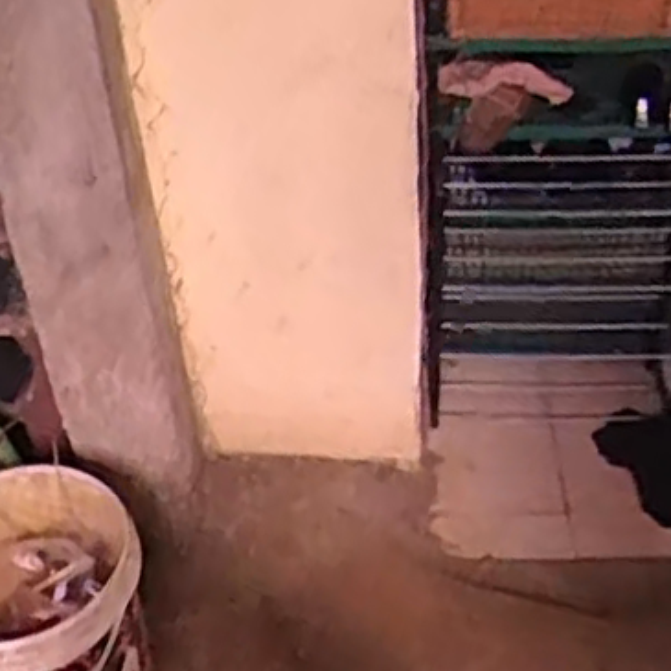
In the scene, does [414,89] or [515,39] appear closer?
[414,89]

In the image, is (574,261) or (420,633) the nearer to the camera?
(420,633)

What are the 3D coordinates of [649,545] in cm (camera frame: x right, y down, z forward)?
(53.4, 35.5, 191.0)

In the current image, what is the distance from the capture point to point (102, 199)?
1.413 meters

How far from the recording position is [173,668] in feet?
5.759

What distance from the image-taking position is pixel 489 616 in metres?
1.761

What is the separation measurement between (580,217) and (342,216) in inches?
20.97

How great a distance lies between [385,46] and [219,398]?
69.5cm

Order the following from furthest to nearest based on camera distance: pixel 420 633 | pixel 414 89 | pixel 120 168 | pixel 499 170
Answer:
pixel 499 170, pixel 420 633, pixel 414 89, pixel 120 168

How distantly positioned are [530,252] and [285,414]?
551mm

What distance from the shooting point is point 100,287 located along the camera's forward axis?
1513 millimetres

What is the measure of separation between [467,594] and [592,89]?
0.870m

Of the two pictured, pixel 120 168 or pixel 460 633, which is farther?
pixel 460 633

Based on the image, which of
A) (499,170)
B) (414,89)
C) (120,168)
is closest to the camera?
(120,168)

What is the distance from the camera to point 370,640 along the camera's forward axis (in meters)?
1.727

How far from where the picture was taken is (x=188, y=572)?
1.800 metres

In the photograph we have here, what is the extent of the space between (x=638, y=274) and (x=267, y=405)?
0.729m

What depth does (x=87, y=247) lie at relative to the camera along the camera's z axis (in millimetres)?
1462

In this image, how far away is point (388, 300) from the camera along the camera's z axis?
1.819 metres

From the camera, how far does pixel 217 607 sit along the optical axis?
71.06 inches

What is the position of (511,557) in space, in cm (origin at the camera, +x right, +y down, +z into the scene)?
(29.7, 37.4, 188.9)

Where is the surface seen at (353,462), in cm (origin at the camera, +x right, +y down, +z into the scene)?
(3.3, 22.7, 199.4)

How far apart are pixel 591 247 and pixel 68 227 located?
1.012 metres
